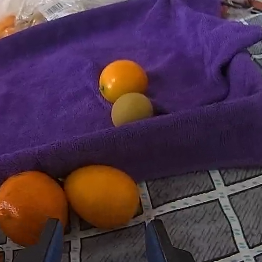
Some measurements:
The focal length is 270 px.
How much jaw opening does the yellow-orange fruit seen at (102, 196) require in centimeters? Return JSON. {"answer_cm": 3.6}
